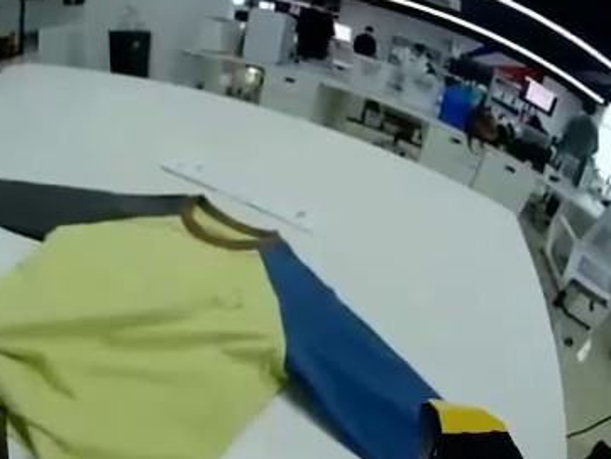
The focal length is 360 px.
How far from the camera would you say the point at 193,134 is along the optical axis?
76.4cm

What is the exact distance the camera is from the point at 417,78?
2.190 metres

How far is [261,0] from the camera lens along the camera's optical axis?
18.213 feet

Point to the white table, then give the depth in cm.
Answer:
(422, 253), 57.0 cm

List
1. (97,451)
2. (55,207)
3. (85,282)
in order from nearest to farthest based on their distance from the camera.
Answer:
(97,451) < (85,282) < (55,207)

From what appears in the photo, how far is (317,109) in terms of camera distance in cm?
250.6

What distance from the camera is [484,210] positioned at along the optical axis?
86.5cm

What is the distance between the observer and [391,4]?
5669 millimetres

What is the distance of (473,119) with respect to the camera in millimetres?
2103

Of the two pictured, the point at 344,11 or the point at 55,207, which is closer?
the point at 55,207

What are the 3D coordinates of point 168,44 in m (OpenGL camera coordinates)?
(-1.072, 1.613, -2.621)

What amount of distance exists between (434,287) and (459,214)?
0.353 metres

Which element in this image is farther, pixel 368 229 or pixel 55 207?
pixel 368 229

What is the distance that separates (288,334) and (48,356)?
0.220 m

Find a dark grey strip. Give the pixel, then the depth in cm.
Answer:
(49,207), 39.8 cm

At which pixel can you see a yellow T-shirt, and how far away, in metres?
[126,337], 0.271 metres

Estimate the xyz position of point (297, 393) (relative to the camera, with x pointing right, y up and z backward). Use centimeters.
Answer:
(-0.2, -14.1, -29.0)

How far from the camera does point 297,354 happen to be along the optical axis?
0.307 meters

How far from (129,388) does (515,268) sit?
702 mm

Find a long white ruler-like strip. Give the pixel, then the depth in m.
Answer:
[236,195], 0.558 m

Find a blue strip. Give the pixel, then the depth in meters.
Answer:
[354,363], 0.334 meters

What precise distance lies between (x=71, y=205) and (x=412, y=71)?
7.561 ft
